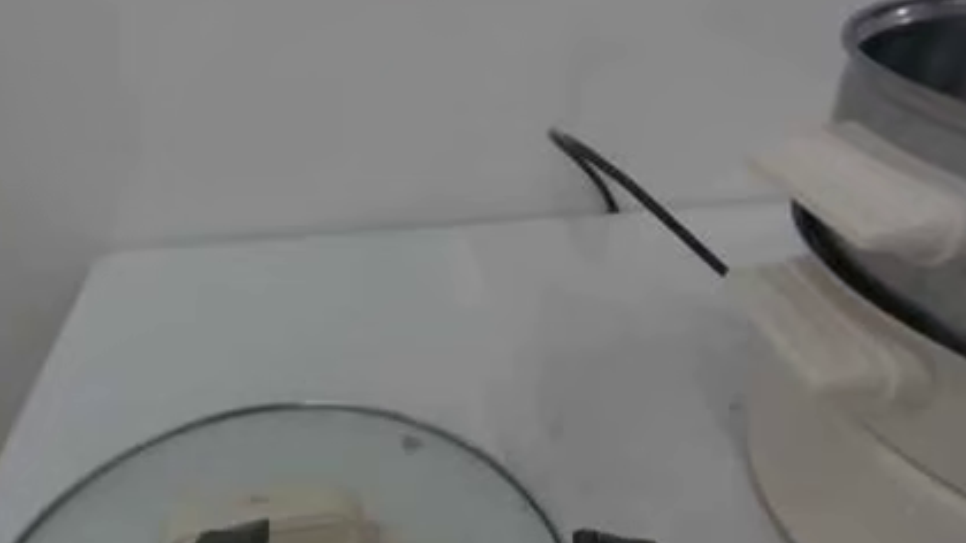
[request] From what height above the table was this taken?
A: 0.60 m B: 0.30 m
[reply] B
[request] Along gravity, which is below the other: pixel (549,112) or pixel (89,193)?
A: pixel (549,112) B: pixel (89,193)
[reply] B
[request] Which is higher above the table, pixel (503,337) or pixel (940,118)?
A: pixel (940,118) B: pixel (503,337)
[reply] A
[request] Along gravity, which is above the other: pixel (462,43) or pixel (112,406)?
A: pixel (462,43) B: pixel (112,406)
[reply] A
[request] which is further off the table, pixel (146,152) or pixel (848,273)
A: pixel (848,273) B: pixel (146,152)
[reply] A
